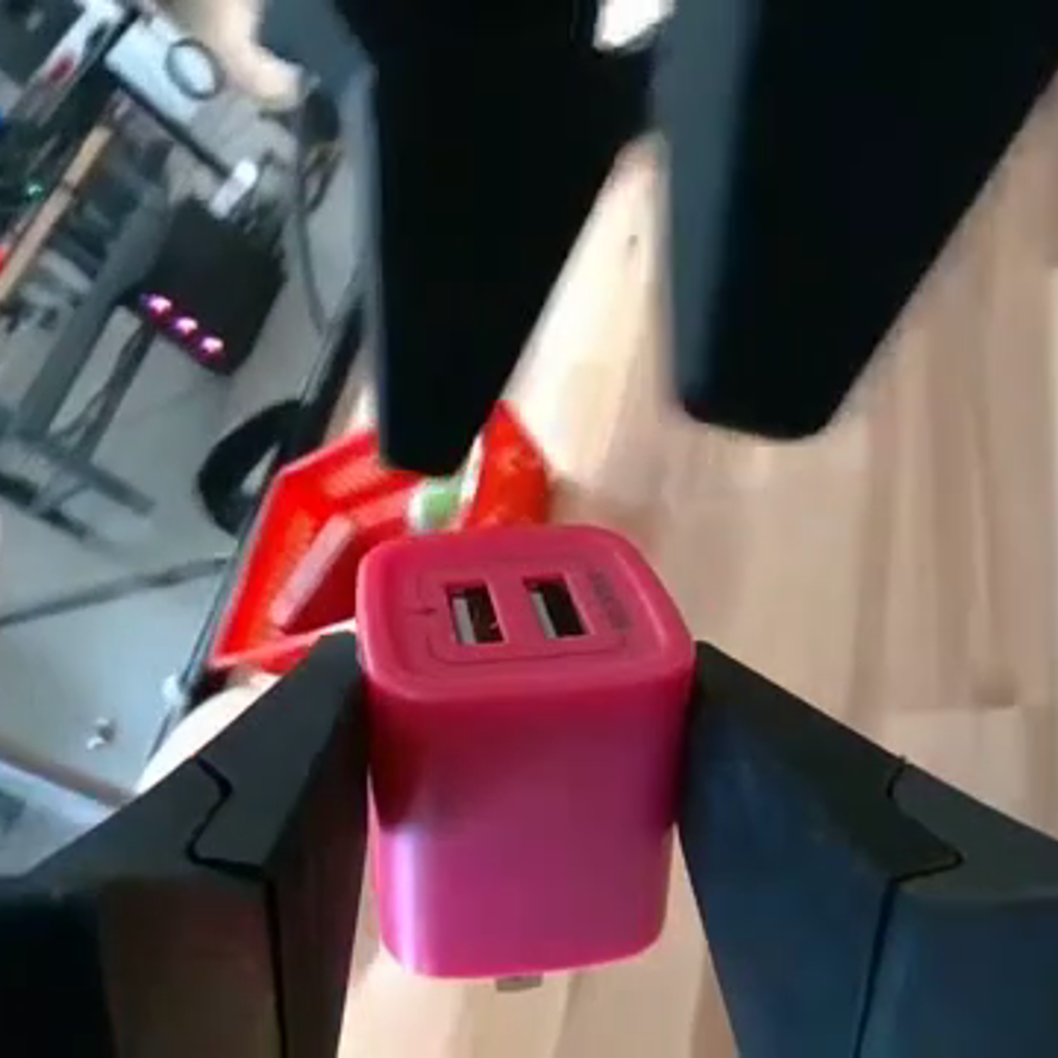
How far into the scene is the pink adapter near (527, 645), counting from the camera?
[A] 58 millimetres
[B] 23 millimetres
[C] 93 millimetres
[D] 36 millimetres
[C]

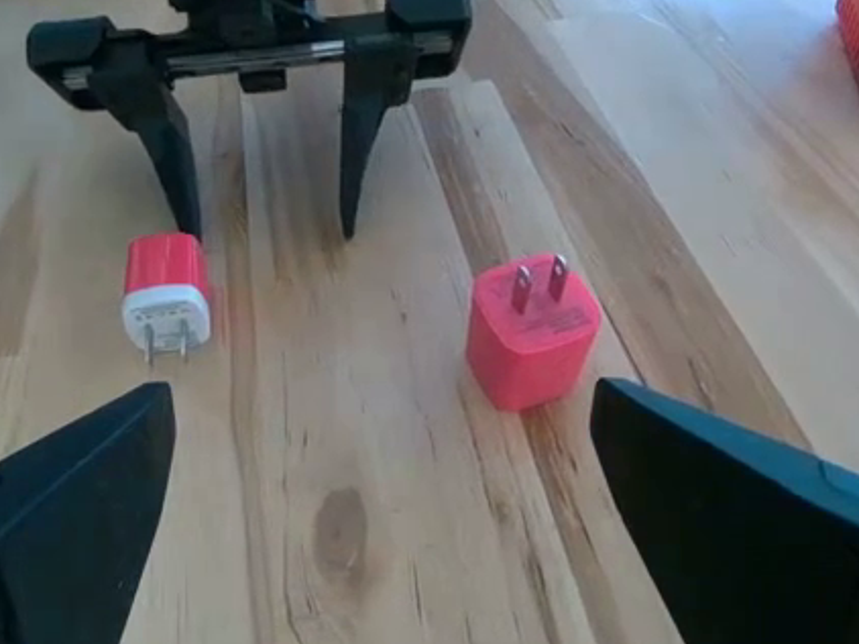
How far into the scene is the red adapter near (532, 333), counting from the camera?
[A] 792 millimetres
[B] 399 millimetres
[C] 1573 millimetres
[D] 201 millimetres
[D]

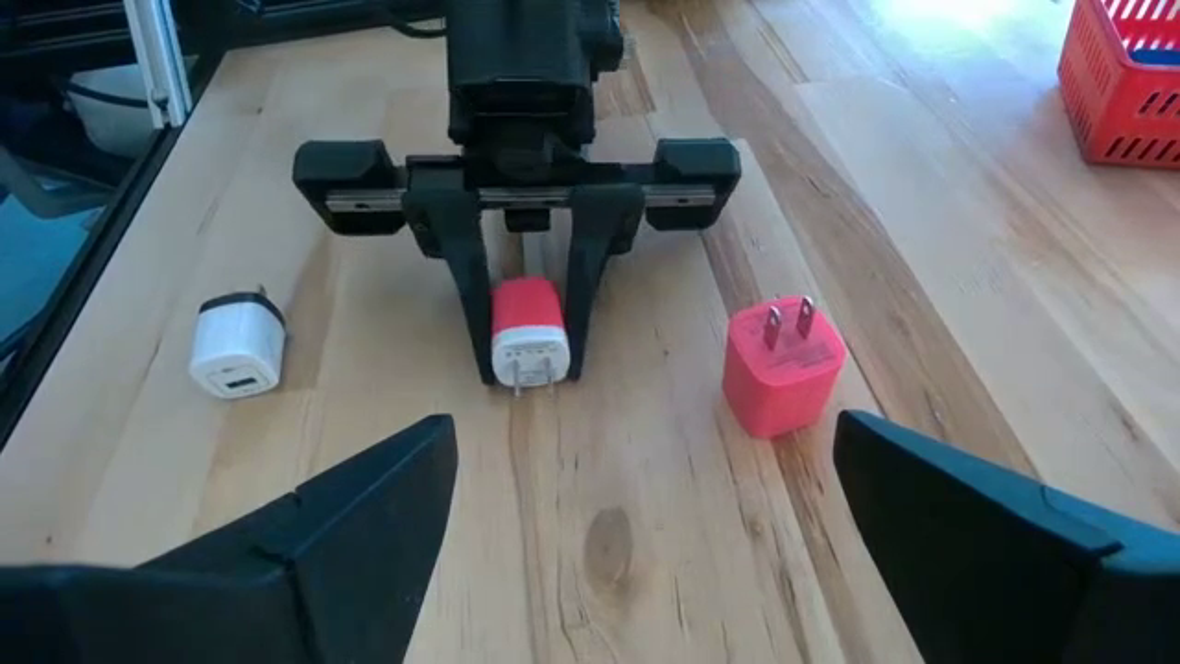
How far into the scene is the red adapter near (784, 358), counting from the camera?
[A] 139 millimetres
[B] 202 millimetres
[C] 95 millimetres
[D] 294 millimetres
[B]

